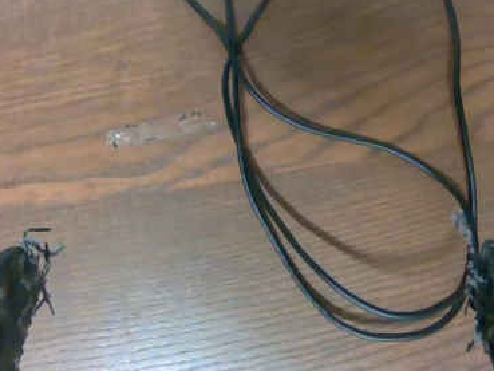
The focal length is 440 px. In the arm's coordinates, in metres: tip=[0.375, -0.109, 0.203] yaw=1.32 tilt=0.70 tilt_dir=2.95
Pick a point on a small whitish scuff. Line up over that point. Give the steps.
Small whitish scuff: at (170, 127)
Spot straight below the gripper: (262, 262)
Error right in the image ≈ -0.068 m
Error up in the image ≈ 0.095 m
Image right, in the arm's axes = (cos(yaw), sin(yaw)) = (cos(1.32), sin(1.32)) = (0.248, 0.969)
Image up, in the arm's axes = (-sin(yaw), cos(yaw)) = (-0.969, 0.248)
Move = error right · image right + error up · image up = -0.068 · (0.248, 0.969) + 0.095 · (-0.969, 0.248) = (-0.109, -0.042) m
Goal = tip + move = (0.375, -0.109) + (-0.109, -0.042) = (0.266, -0.151) m
Length of the move = √((-0.109)² + (-0.042)²) = 0.117 m
Lined up before moving (within 0.02 m)? 0.117 ≥ 0.02, so no
